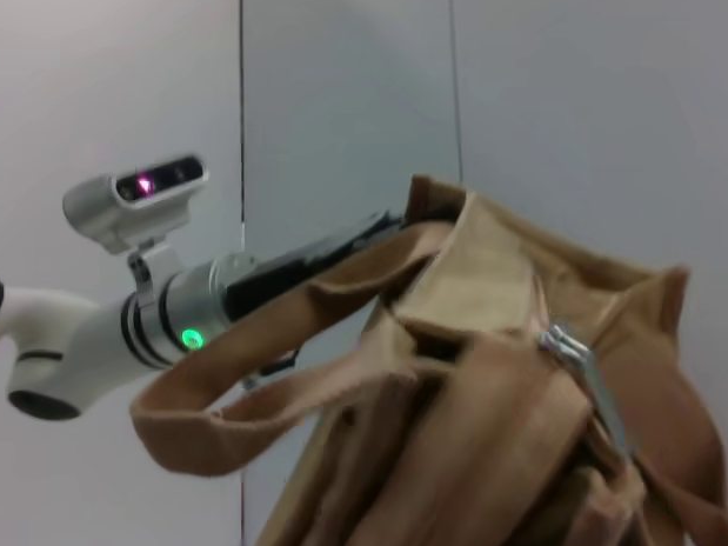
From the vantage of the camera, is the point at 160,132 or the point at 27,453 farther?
the point at 160,132

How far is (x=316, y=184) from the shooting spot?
96.4 cm

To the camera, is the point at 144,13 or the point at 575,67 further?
the point at 144,13

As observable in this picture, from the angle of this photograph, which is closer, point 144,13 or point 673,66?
point 673,66

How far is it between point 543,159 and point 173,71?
55.1 centimetres

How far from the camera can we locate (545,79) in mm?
743

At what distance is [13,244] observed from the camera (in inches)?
31.88

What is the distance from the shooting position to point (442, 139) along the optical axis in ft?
2.717

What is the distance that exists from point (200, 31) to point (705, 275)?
774mm

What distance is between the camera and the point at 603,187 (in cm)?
68.6

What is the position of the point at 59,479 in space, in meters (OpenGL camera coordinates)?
(-0.340, -0.231, -0.804)

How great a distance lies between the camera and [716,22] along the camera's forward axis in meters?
0.632

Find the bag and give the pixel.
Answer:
[479,440]

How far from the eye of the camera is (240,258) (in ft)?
1.254

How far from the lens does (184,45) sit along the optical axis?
1026mm

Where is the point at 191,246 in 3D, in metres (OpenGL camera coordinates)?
(-0.237, 0.036, -0.981)

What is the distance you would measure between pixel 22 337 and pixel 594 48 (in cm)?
57.6

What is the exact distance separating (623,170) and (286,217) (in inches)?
18.83
